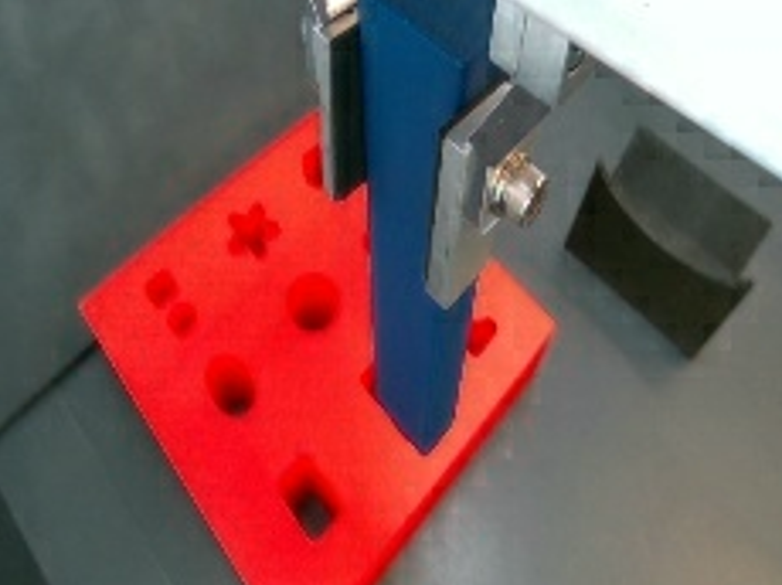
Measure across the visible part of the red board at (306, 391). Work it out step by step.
Actual size: about 23.8 cm
Opposite edges: (138, 255), (436, 497)
Size in pixels = sqrt((436 - 138)^2 + (497 - 255)^2) = 384 px
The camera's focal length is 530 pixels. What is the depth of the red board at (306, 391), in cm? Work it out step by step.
Depth = focal length * actual size / size in pixels = 530 * 23.8 / 384 = 32.8 cm
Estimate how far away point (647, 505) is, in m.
0.363
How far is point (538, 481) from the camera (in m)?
0.368
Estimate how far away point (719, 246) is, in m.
0.439
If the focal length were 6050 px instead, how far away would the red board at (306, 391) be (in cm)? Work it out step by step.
Depth = focal length * actual size / size in pixels = 6050 * 23.8 / 384 = 375.0 cm
